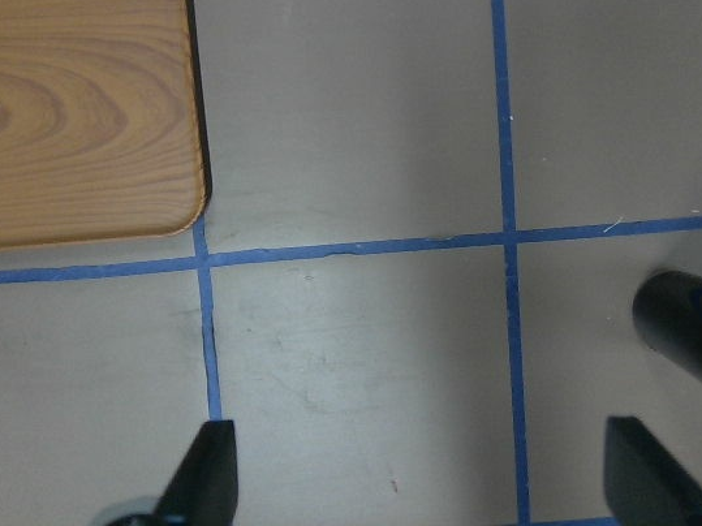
Query: What planar nudge makes the fingers point straight at the tray at (77, 136)? Answer in a sentence.
Result: Move 237 millimetres to the left and 86 millimetres up to align with the tray at (77, 136).
Query: Robot self-check: advance 200 millimetres in gripper direction; still short of the tray at (77, 136)?
Result: Yes.
